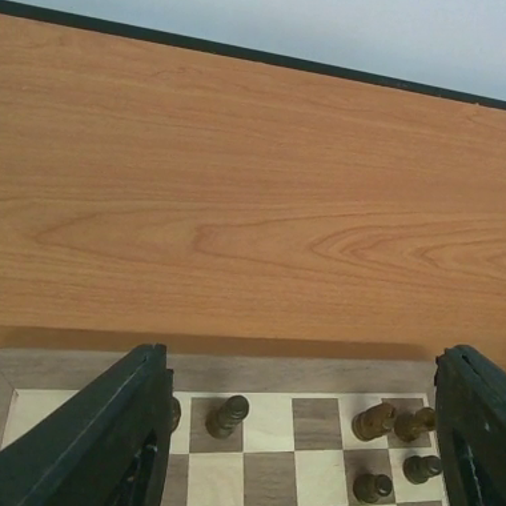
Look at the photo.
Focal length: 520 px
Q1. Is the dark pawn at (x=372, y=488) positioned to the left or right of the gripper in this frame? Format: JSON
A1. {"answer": "right"}

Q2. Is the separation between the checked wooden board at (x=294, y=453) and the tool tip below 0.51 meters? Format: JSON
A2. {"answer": true}

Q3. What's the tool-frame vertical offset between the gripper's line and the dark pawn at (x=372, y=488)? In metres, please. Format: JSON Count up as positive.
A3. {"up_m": -0.206}

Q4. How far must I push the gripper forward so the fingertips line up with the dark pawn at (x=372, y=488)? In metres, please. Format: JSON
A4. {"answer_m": 0.125}

